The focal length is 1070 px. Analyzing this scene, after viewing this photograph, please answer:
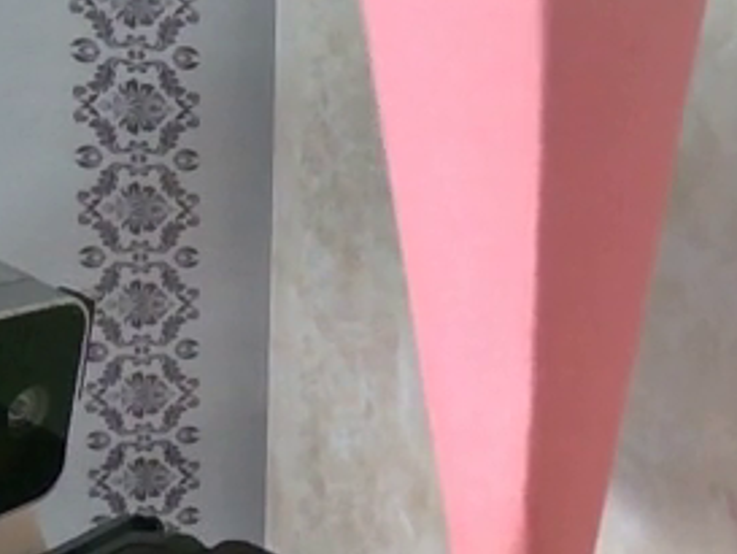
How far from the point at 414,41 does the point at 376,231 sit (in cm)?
39.0

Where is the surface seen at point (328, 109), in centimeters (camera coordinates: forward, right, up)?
(51.9, -1.7, 7.7)

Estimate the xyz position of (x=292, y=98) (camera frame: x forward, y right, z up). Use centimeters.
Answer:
(58.3, -3.8, 9.1)

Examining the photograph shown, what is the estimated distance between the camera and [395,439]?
43.2cm

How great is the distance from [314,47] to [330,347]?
146mm

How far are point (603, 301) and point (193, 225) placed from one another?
63.4cm

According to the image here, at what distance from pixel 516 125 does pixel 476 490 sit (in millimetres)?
22

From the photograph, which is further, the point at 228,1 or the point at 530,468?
the point at 228,1

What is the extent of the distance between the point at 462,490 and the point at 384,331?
38.1 cm

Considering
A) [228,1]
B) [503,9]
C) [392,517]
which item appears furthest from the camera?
[228,1]

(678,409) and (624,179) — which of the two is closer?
(624,179)

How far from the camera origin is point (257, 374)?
712 mm

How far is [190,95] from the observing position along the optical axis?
665 millimetres

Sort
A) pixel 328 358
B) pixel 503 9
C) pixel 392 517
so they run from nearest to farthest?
pixel 503 9
pixel 392 517
pixel 328 358

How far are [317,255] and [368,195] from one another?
0.090 metres

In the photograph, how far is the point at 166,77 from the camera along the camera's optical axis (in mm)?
659

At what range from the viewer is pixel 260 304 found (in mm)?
703

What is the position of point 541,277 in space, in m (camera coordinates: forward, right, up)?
(0.056, 0.009, 0.000)

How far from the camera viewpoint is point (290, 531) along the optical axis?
24.54 inches

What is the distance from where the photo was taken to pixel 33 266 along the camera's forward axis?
66.3cm

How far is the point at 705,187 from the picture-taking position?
0.745 feet

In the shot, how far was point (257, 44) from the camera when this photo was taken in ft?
2.188
